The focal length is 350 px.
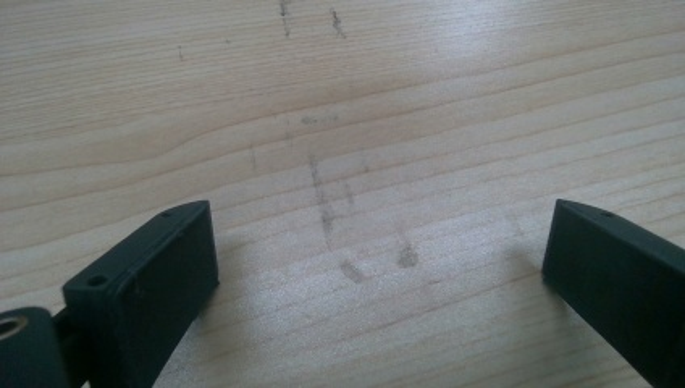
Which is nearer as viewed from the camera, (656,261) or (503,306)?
(656,261)

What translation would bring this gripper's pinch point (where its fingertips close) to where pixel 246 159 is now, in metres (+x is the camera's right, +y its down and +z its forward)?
(-0.042, -0.019, 0.004)

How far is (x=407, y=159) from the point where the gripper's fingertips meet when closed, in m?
0.02

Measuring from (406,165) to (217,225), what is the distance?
63 mm

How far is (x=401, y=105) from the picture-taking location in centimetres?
12.7

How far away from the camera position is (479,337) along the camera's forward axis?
95mm

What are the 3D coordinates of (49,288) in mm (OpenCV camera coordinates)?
(-84, 27, 100)

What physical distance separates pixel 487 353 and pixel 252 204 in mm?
80

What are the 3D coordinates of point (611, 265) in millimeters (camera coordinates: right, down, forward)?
(55, 15, 71)

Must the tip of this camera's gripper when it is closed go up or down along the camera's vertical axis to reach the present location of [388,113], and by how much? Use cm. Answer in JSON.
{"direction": "up", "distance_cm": 3.6}

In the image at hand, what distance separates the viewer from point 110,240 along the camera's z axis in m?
0.11

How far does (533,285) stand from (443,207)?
0.110 feet

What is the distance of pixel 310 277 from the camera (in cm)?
10.2

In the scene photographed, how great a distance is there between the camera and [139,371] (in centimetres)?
6.1

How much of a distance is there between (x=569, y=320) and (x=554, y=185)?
42 millimetres

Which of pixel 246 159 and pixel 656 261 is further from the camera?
pixel 246 159

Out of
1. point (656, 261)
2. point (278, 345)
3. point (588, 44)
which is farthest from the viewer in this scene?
point (588, 44)

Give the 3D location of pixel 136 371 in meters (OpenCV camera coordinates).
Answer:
(-0.036, 0.031, 0.060)

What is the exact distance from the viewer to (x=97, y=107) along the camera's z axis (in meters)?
0.13

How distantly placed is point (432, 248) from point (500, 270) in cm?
2.0

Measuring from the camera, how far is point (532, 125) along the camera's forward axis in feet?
0.41

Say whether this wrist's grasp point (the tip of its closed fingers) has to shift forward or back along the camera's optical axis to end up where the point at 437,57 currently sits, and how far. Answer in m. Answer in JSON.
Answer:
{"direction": "forward", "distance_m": 0.024}

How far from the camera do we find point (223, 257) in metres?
0.10

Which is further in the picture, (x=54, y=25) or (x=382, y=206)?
(x=54, y=25)

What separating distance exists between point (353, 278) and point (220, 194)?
0.164 feet

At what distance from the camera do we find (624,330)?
0.226 ft

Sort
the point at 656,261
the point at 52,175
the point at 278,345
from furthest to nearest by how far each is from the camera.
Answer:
1. the point at 52,175
2. the point at 278,345
3. the point at 656,261
